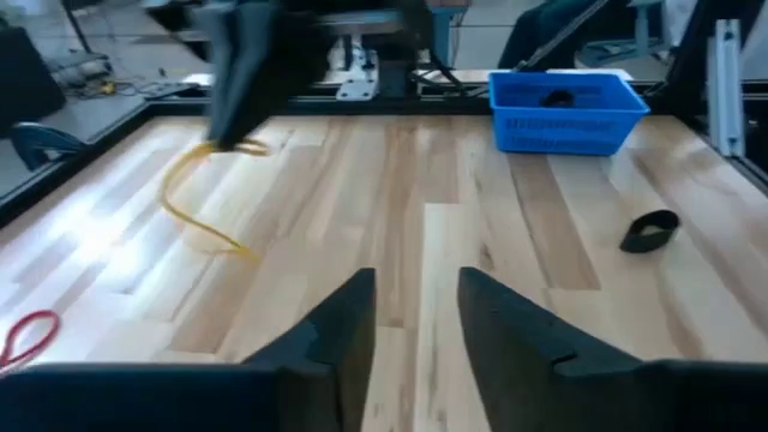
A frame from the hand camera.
The correct sideways move for the gripper to avoid the black clamp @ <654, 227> is to the left.
The vertical direction in the picture that takes the blue basket @ <585, 130> to the black clamp is down.
In image coordinates, the gripper lies on the following side of the blue basket @ <585, 130>: left.
